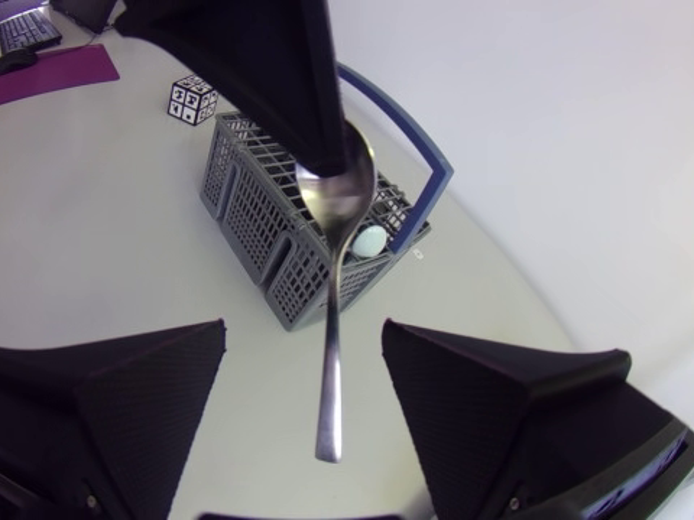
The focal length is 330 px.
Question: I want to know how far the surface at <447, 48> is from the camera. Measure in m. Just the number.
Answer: 0.602

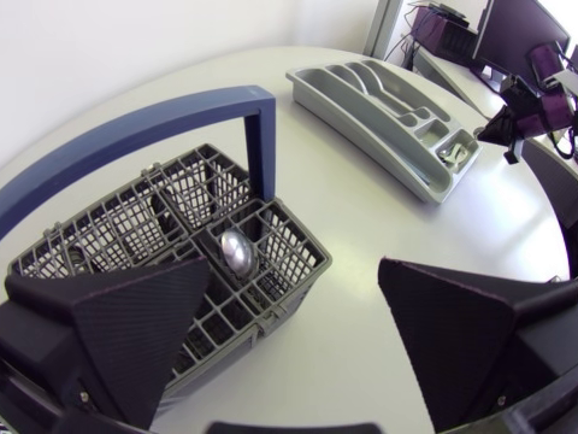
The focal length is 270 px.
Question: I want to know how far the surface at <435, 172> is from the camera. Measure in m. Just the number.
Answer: 0.409

